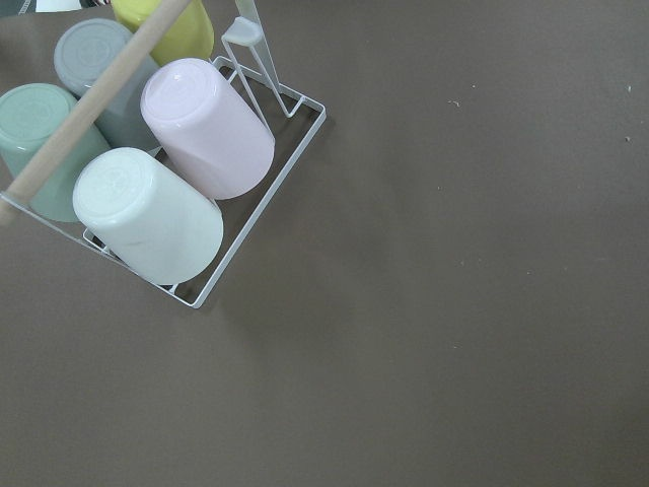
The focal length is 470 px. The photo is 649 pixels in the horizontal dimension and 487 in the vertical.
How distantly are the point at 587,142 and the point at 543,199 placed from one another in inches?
2.88

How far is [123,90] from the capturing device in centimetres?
32.5

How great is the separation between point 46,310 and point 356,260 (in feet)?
0.946

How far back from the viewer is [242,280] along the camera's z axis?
1.398ft

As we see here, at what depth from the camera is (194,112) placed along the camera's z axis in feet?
0.966

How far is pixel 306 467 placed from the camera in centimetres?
37.8

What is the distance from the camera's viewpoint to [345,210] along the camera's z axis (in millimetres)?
438

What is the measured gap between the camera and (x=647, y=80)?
1.482 ft

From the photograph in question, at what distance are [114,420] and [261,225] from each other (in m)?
0.209

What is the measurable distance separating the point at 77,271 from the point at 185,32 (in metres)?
0.239

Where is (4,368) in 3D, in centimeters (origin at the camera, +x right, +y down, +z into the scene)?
(-28.7, 11.0, 42.0)

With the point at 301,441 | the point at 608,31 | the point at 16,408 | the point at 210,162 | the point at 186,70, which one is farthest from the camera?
the point at 608,31

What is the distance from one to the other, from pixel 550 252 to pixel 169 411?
35.4 centimetres

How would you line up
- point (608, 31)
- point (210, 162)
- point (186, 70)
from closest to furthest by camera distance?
1. point (186, 70)
2. point (210, 162)
3. point (608, 31)

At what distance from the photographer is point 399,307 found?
0.408 meters

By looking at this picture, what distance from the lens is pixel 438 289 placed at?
410 millimetres

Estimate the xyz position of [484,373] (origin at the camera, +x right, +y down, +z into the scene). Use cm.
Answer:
(13.1, 10.5, 38.7)

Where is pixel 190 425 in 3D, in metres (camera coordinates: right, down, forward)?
(-0.112, 0.150, 0.393)

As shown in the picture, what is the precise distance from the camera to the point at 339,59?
0.485m

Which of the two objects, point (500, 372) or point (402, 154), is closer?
point (500, 372)

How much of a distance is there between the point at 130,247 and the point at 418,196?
0.255 m

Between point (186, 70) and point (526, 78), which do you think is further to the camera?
point (526, 78)

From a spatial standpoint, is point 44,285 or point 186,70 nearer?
point 186,70
